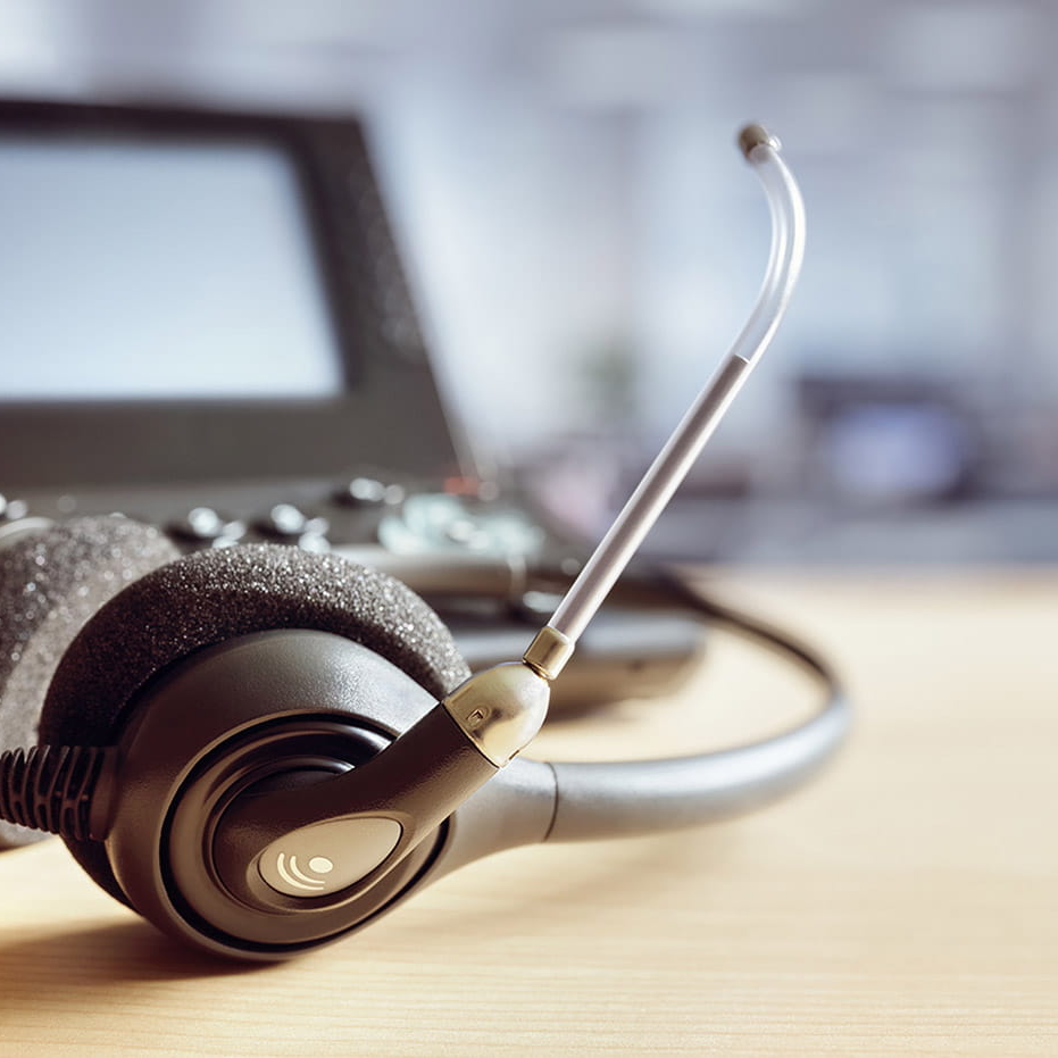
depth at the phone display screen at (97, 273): 47 cm
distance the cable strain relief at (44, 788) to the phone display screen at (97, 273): 24 cm
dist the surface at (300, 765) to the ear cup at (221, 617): 2 cm
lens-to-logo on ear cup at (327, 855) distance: 25 cm
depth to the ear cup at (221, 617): 26 cm
